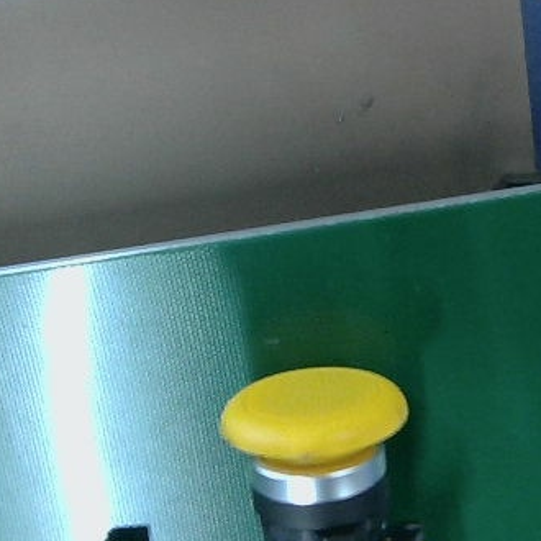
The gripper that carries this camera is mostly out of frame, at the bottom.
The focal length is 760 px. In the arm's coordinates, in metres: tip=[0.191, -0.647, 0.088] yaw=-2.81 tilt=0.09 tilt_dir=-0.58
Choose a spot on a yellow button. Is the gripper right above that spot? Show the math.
Yellow button: pixel (315, 438)
Spot straight below the gripper: (378, 535)
Offset right in the picture ≈ -0.012 m
Offset up in the picture ≈ 0.022 m
Picture right, in the arm's axes = (cos(yaw), sin(yaw)) = (cos(-2.81), sin(-2.81)) = (-0.946, -0.326)
Picture up, in the arm's axes = (-sin(yaw), cos(yaw)) = (0.326, -0.946)
Move = offset right × picture right + offset up × picture up = -0.012 × (-0.946, -0.326) + 0.022 × (0.326, -0.946) = (0.019, -0.017) m
Target = tip + move = (0.191, -0.647) + (0.019, -0.017) = (0.210, -0.664) m
Distance to move = √(0.019² + (-0.017)²) = 0.025 m
Lined up (within 0.02 m)? 0.025 ≥ 0.02, so no
